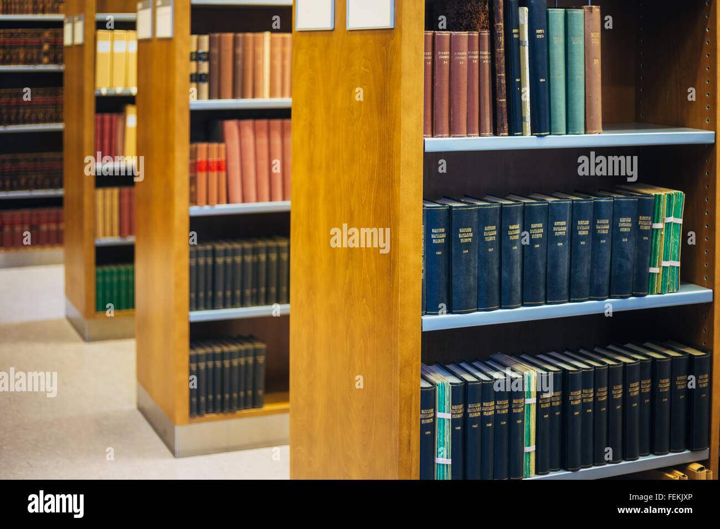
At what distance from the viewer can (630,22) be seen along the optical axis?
2.62 meters

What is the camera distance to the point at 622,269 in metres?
2.32

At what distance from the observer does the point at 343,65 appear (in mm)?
2125

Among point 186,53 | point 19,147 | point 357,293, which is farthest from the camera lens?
point 19,147

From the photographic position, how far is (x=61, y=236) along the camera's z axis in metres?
7.24

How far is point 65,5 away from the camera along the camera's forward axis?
5406 mm

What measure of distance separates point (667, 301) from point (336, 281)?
0.91 meters

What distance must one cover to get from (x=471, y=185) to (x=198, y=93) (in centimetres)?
149

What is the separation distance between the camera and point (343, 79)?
2.13 meters

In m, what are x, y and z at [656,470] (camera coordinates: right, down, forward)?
(0.88, 0.62, 2.60)

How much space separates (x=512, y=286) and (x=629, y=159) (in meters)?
0.74

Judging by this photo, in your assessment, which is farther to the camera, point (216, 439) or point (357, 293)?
point (216, 439)

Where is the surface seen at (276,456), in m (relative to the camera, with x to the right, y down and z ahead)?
(-0.34, 0.78, 3.53)

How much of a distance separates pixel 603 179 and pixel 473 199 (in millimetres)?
601

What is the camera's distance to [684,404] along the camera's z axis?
2.47m

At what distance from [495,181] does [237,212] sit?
4.59 ft

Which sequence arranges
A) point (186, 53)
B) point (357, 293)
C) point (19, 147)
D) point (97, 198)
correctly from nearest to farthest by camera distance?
1. point (357, 293)
2. point (186, 53)
3. point (97, 198)
4. point (19, 147)

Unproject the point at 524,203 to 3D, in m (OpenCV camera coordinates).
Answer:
(0.41, -0.15, 2.20)

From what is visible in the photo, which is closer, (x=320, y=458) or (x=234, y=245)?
(x=320, y=458)

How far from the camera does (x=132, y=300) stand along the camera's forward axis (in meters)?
5.28

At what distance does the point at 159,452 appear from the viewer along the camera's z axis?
354 cm

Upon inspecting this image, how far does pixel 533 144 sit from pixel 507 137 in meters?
0.08

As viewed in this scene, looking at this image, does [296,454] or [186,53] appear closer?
[296,454]
